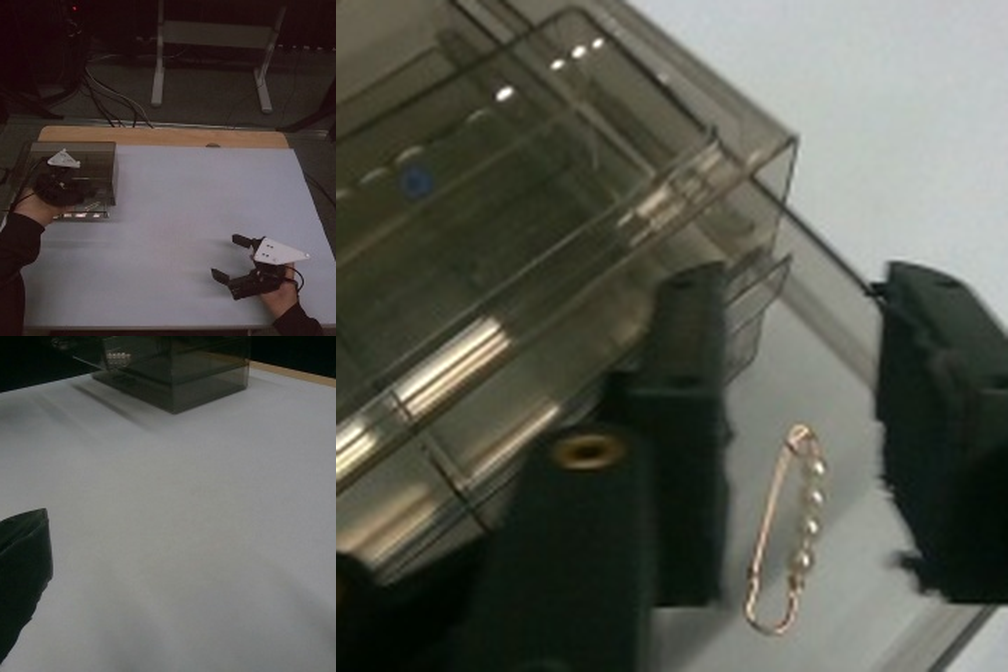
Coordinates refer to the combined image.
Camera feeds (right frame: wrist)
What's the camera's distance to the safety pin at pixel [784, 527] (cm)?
Depth: 21.5cm.
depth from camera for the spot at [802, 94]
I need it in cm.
27.7cm or so.
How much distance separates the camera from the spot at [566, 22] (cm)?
16.5cm, roughly.
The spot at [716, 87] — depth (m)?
The spot at [716, 87] sits about 0.145m away.
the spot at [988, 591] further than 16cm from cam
nope
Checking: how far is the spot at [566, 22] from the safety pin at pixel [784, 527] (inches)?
Somewhere around 5.5in.
